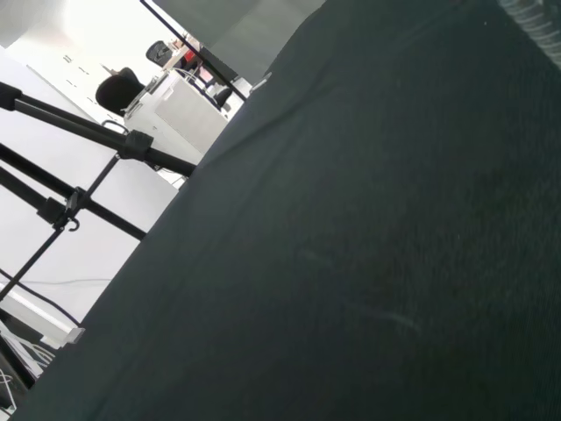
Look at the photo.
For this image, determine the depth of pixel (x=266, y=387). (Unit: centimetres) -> 23.7cm
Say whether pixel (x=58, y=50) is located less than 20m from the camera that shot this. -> yes
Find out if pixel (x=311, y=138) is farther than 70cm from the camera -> no
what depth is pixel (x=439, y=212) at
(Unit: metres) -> 0.228m
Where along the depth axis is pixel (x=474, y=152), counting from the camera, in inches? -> 9.4in
